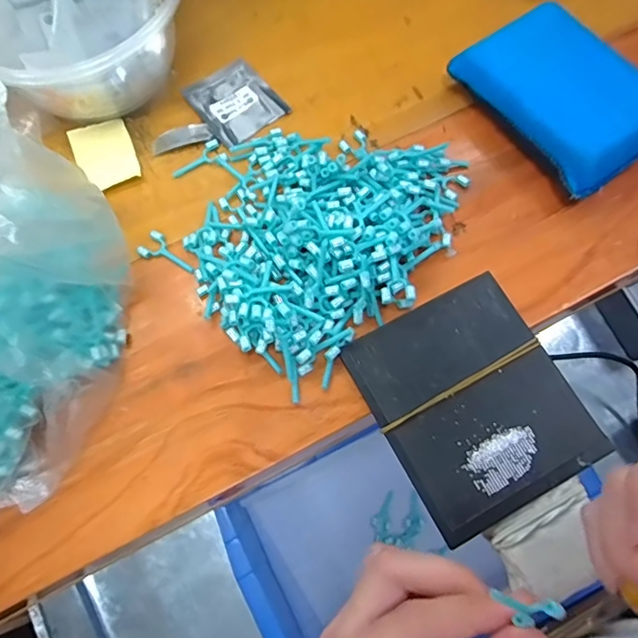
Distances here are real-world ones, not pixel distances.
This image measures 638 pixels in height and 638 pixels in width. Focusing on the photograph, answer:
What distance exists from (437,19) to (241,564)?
16.76 inches

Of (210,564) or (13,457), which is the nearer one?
(13,457)

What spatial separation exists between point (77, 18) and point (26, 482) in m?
0.236

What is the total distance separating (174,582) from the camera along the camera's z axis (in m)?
0.466

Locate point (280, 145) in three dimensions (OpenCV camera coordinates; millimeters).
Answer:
(-23, -104, 304)

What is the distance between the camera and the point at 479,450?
248mm

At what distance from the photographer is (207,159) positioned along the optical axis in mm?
313

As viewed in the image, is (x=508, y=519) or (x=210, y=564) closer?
(x=508, y=519)

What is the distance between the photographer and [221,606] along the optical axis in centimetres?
46.0

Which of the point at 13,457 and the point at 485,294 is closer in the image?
the point at 13,457

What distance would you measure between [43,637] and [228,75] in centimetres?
42.8

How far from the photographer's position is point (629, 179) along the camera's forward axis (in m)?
0.303

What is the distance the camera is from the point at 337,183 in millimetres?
283

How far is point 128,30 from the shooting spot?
285mm

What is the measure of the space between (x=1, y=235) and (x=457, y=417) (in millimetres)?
207

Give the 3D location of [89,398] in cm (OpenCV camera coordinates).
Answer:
(-11.5, 4.0, 25.4)

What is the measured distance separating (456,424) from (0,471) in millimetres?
216

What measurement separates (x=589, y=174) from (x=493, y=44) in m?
0.097

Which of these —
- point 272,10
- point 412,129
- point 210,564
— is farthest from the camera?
point 210,564

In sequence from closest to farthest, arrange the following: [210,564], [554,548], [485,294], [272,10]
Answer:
[554,548], [485,294], [272,10], [210,564]

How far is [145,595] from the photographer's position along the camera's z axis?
46.3cm

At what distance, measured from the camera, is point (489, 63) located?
29.5 cm

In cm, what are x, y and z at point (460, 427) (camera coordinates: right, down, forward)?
(7.0, 5.4, 25.1)
